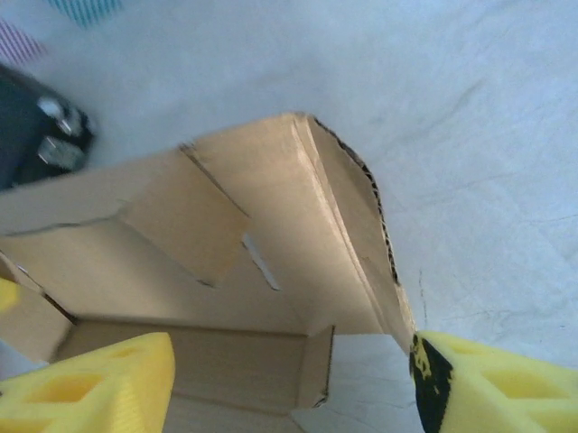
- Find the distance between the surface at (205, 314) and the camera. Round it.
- It's 28 centimeters away.
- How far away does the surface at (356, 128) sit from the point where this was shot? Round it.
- Approximately 28 centimeters.
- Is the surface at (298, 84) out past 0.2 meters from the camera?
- Yes
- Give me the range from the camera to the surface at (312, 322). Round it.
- Its depth is about 24 centimeters.
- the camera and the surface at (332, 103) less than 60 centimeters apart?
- Yes
